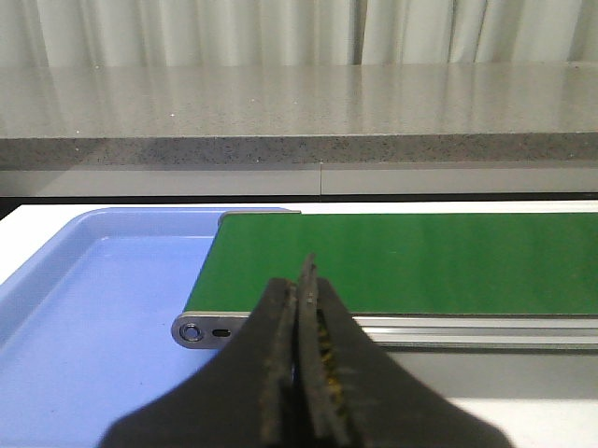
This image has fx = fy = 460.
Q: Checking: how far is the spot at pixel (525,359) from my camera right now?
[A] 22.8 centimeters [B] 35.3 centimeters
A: [B]
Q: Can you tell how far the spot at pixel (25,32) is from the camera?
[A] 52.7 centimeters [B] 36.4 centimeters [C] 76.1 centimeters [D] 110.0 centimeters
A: [D]
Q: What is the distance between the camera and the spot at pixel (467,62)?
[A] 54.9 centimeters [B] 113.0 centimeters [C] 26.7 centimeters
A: [B]
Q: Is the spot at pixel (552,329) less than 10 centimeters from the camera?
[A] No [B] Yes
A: [A]
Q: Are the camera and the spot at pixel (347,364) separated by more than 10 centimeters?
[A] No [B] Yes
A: [A]
